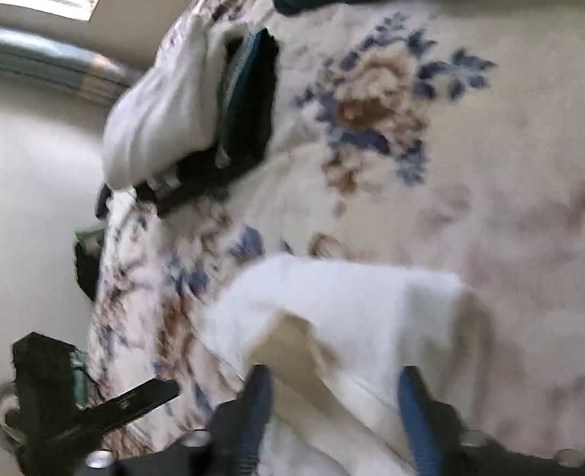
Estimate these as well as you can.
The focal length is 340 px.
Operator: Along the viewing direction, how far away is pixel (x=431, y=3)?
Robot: It's 278 mm away.
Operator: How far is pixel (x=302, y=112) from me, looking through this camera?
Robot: That's 375 mm.
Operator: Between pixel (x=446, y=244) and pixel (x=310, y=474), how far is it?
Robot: I get 216 mm.
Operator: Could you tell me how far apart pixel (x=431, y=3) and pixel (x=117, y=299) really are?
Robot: My estimate is 863 mm.
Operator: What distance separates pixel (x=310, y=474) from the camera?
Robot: Pixel (x=310, y=474) sits about 230 mm away.
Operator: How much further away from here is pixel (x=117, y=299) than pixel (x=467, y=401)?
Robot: 598 mm.
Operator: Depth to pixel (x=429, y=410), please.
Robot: It's about 81 mm away.
